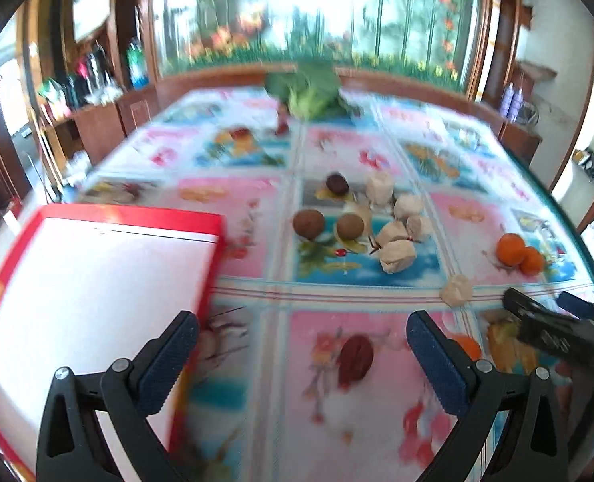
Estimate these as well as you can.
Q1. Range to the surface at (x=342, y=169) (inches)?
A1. Estimated at 10.9 inches.

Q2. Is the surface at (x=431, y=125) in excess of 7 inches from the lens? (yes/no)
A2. Yes.

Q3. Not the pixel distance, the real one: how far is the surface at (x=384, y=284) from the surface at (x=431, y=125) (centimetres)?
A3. approx 42.3 centimetres

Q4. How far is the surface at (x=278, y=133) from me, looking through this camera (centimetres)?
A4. Around 33.9 centimetres.

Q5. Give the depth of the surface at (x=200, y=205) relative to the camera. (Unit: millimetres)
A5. About 229 millimetres from the camera.

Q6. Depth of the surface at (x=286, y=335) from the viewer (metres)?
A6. It's about 0.147 metres away.

